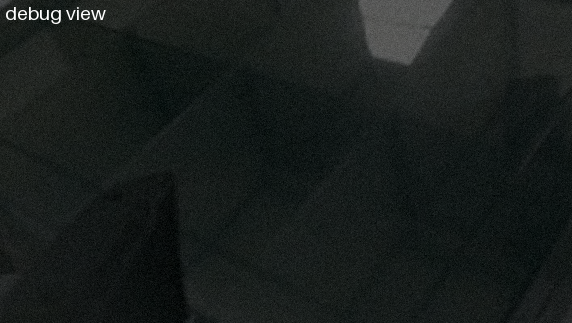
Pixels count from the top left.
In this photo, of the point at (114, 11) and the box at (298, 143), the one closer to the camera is the box at (298, 143).
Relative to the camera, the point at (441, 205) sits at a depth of 140 mm.
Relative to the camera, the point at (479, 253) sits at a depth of 125 mm.
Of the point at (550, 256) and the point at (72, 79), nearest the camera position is the point at (550, 256).
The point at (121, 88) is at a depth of 202 mm.
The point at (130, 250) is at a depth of 83 mm.
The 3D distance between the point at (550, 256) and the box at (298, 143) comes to 70 mm.
